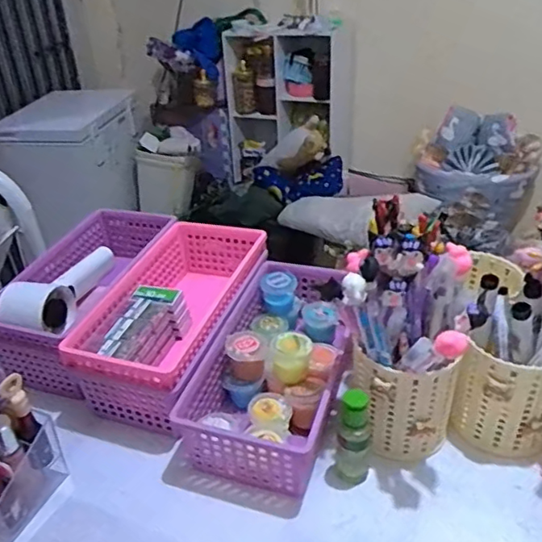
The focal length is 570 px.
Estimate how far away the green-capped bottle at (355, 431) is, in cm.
45.2
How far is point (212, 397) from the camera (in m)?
0.51
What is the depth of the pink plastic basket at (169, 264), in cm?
59.4
